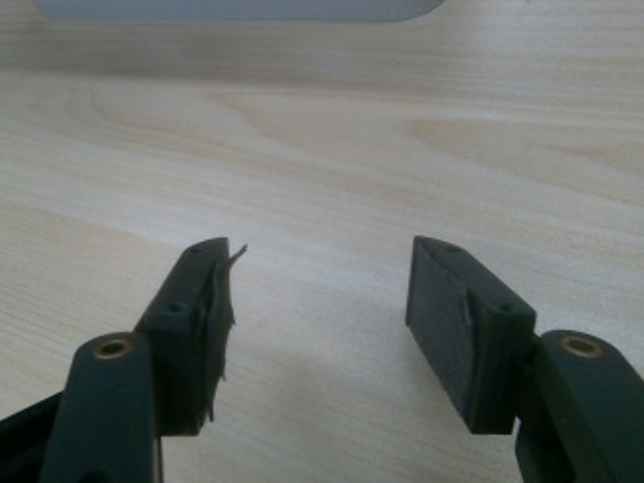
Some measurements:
(1) what is distance of point (x=510, y=439) to the camera
Solution: 11 cm.
(2) what is distance of point (x=461, y=238) to the camera
Solution: 14 cm.
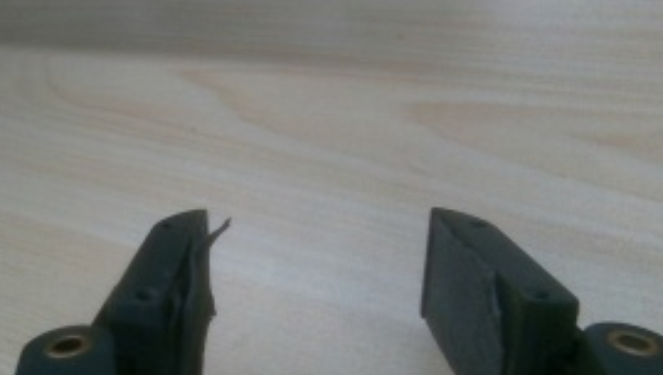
(3) what is distance of point (x=504, y=57) to the camera
Solution: 17 cm.
(4) what is distance of point (x=402, y=363) to the camera
Solution: 13 cm.
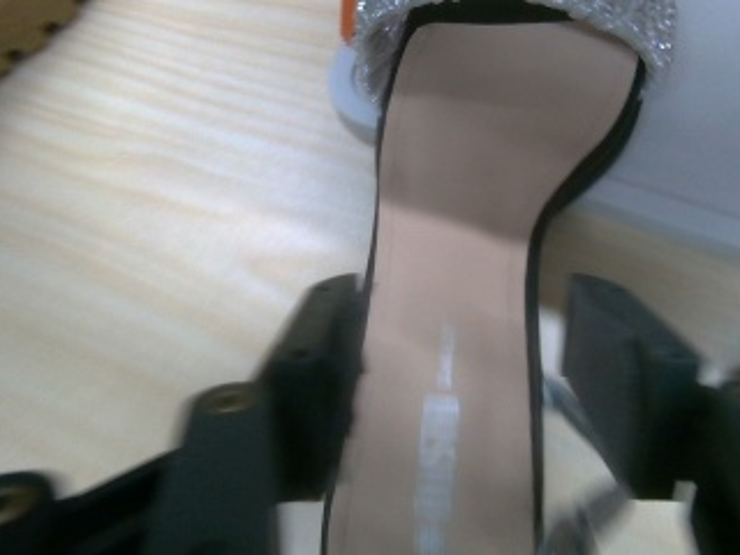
(5) what is distance of point (x=401, y=172) to the camera
Solution: 16 cm.
(6) what is distance of point (x=563, y=149) to the camera
Solution: 15 cm.
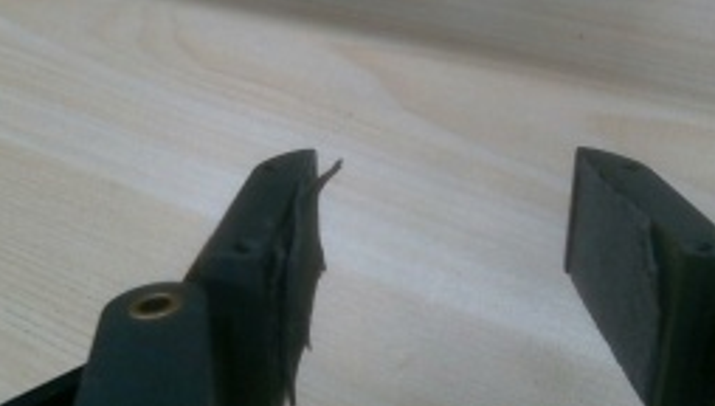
(7) what is distance of point (x=465, y=198) to the camera
Solution: 17 cm.
(8) what is distance of point (x=434, y=277) to the camera
Solution: 16 cm.
